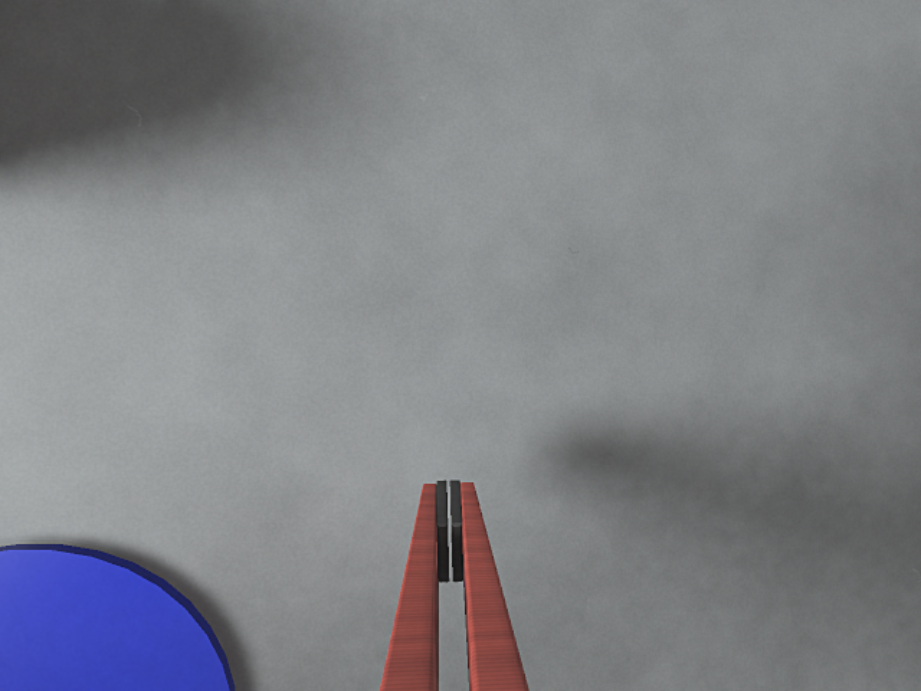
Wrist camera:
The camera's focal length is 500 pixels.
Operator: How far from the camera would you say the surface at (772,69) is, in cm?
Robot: I'd estimate 17.2 cm.
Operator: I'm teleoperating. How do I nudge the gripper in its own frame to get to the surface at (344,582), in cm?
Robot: It needs 2.9 cm to the left, 3.6 cm down and 1.2 cm forward.
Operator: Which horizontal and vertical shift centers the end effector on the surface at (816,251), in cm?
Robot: Correction is 13.0 cm to the right and 4.1 cm up.
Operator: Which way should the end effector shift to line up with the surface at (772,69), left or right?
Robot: Right.
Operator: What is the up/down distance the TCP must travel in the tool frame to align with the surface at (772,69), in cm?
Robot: The surface at (772,69) is 9.9 cm up.
